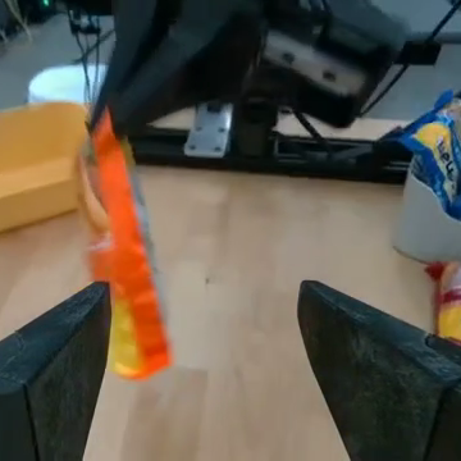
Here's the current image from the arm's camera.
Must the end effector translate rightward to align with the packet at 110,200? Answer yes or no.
No.
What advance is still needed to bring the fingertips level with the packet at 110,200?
6.1 cm.
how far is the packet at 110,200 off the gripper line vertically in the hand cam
Up by 1.2 cm.
